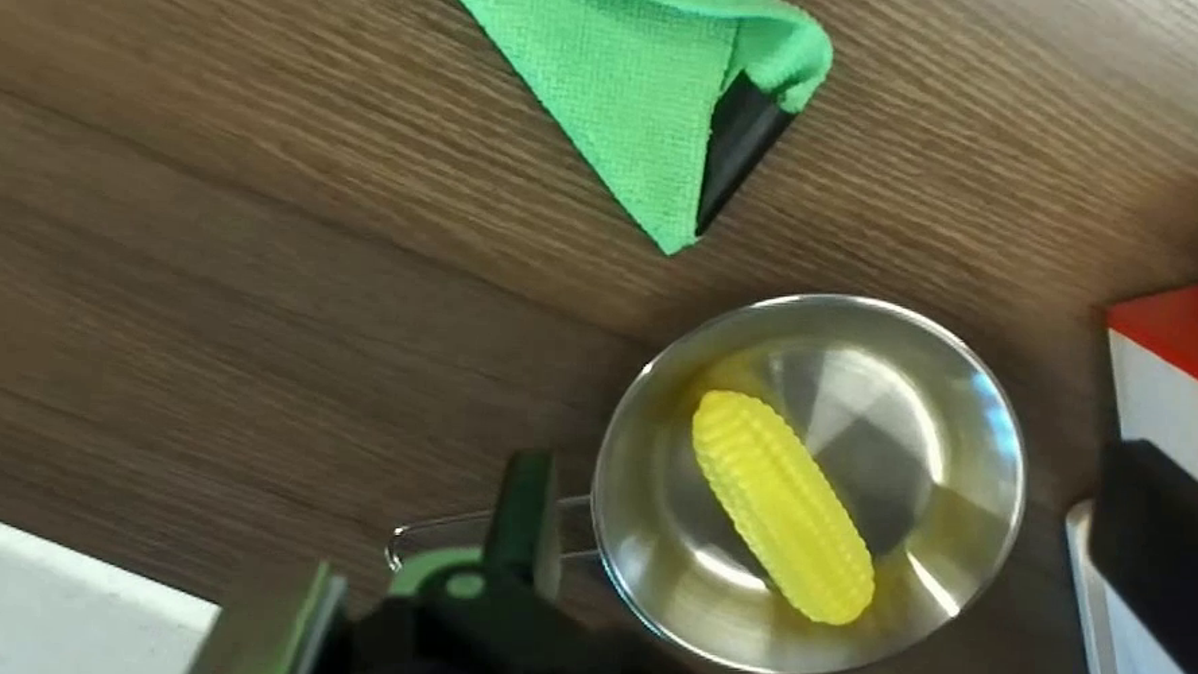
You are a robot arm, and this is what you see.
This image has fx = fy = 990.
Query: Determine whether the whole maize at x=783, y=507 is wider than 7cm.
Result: No.
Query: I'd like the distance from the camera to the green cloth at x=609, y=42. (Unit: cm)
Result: ~28.4cm.
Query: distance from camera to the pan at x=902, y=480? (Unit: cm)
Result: ~33.7cm.
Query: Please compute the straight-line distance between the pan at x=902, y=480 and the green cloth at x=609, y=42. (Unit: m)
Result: ~0.172m.
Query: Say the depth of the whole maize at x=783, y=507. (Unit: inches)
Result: ~12.5in.
